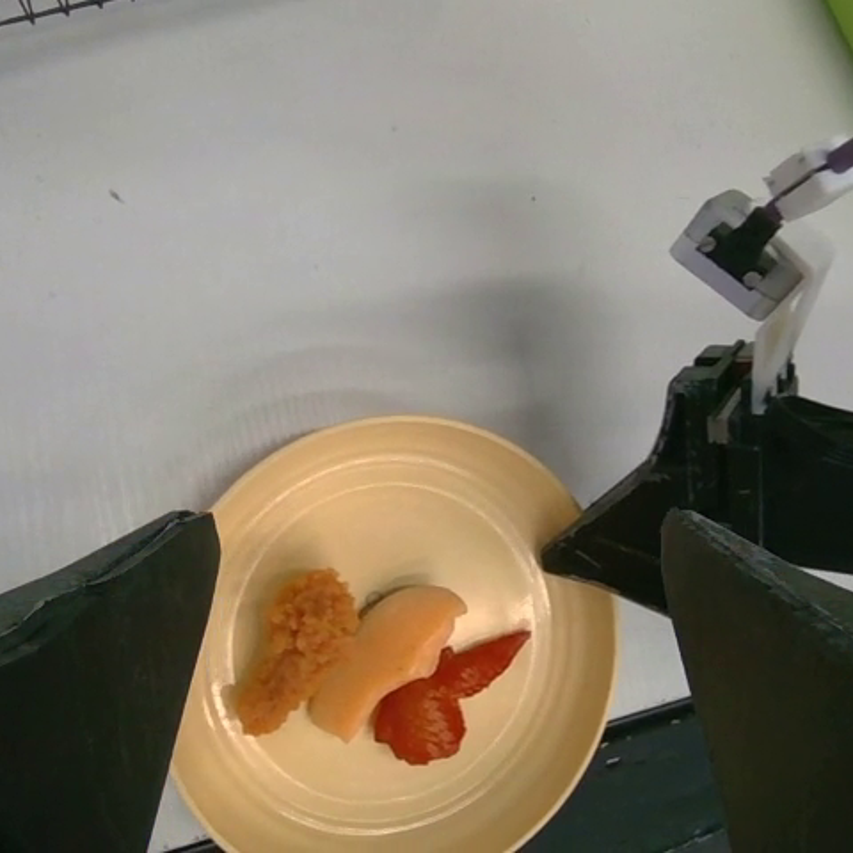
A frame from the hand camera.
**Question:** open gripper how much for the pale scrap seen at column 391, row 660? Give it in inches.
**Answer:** Approximately 1.2 in.

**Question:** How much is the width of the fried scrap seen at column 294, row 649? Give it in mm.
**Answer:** Approximately 29 mm.

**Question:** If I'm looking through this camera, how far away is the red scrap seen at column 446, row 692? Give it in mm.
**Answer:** Approximately 330 mm.

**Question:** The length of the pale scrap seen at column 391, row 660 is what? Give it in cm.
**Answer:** Approximately 7.3 cm.

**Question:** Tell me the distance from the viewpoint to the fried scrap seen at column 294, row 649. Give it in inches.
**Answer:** Approximately 12.3 in.

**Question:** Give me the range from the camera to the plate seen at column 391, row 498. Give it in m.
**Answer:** Approximately 0.350 m.

